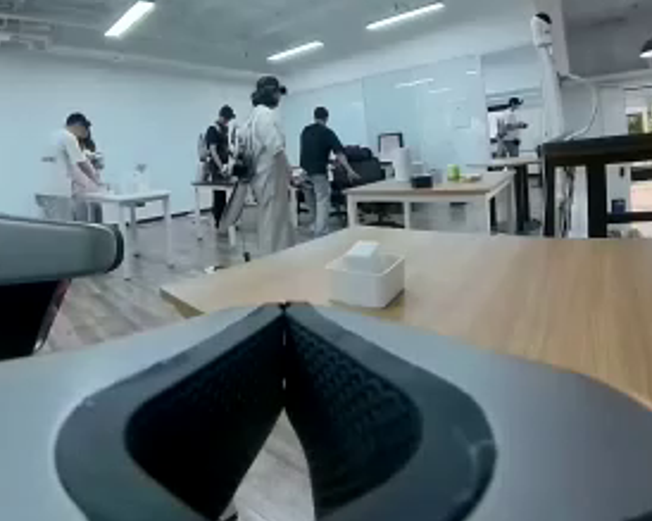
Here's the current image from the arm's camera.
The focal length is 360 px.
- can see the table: 1
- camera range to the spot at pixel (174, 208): 5.76 meters
